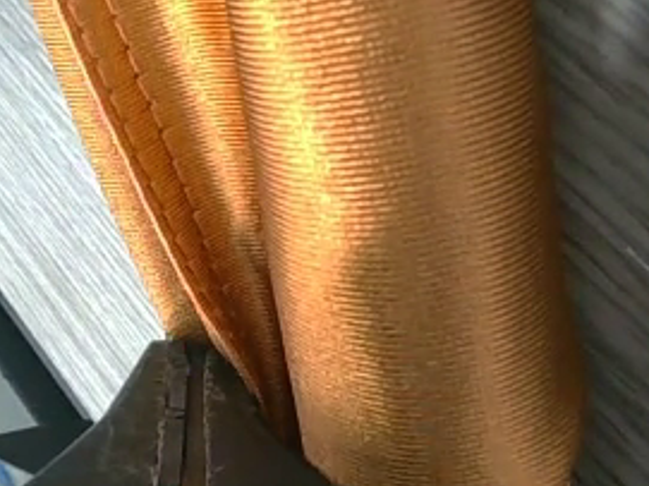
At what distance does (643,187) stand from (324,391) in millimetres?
37

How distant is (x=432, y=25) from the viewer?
0.078m

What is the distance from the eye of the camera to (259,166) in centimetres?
9.4

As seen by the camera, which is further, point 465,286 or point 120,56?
point 120,56

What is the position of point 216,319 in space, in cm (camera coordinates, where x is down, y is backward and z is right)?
(1.0, -12.1, -1.4)

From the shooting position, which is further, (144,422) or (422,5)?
(144,422)

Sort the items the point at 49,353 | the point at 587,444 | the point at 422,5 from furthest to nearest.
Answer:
the point at 49,353
the point at 587,444
the point at 422,5

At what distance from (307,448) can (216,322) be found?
2.2 cm

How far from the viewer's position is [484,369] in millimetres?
90

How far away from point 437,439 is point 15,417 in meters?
0.209

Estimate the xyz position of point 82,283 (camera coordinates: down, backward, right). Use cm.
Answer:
(0.8, -18.9, -5.0)

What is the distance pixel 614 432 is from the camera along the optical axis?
9.6cm

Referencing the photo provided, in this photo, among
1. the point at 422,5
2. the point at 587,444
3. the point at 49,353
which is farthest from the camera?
the point at 49,353

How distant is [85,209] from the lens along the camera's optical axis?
17.2cm

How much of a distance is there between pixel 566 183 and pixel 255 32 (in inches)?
1.23

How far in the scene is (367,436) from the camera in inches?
3.83

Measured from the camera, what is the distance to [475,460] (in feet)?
0.310

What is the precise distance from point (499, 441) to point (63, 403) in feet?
0.613

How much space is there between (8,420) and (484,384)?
224mm

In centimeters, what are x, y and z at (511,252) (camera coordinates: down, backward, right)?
(0.1, -8.7, 1.6)

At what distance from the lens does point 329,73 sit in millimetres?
80

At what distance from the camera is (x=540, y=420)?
94mm

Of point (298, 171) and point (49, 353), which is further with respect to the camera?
point (49, 353)
